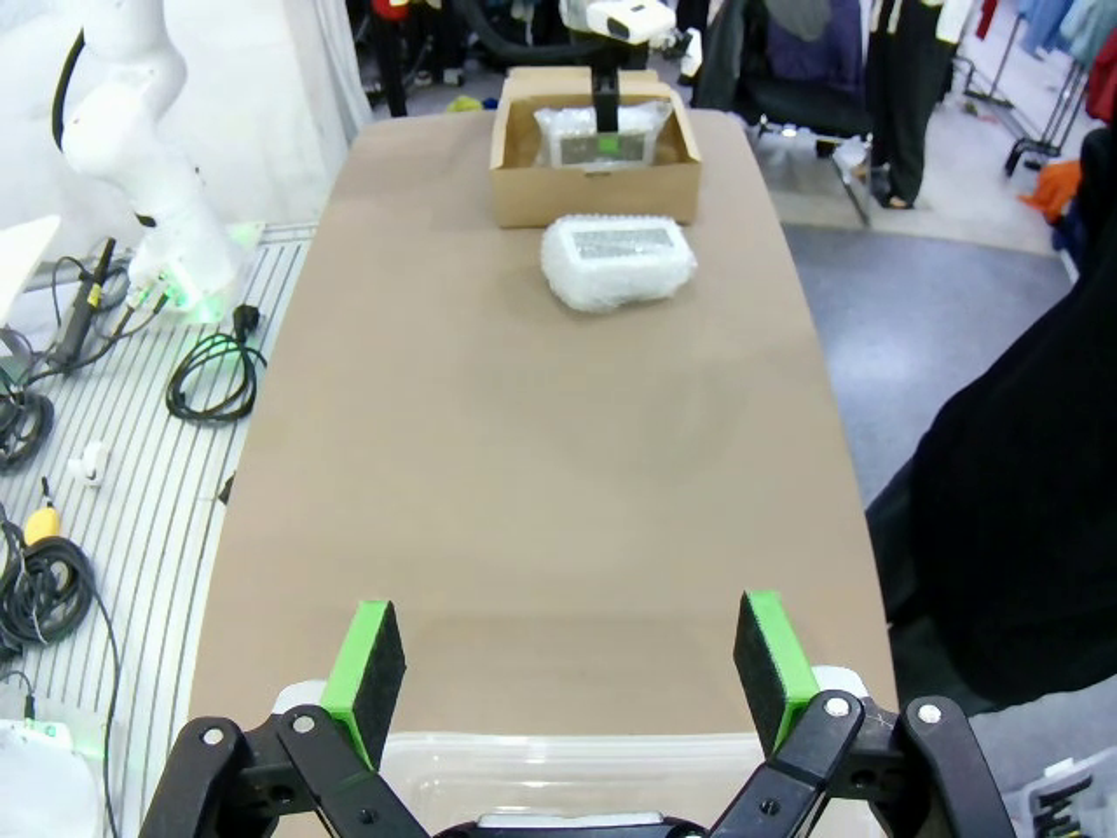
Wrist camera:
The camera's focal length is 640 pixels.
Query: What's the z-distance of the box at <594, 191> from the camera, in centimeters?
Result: Somewhere near 70.1 cm.
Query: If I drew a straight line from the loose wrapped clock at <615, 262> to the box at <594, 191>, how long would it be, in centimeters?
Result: Around 13.7 cm.
